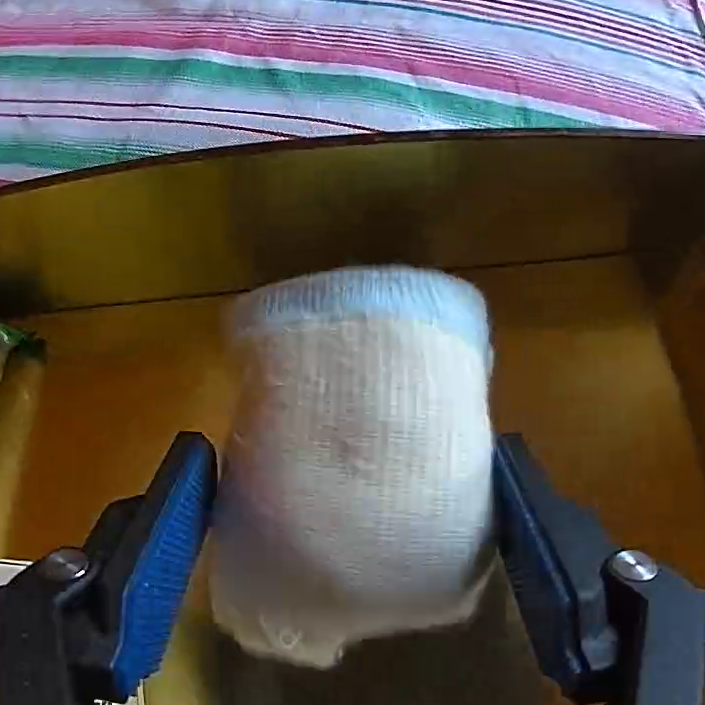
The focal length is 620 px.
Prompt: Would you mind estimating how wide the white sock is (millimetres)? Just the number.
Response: 46

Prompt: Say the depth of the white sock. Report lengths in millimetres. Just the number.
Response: 92

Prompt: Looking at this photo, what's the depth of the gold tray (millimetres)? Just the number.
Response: 148

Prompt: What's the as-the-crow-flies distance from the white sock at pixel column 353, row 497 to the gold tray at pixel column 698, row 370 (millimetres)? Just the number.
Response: 111

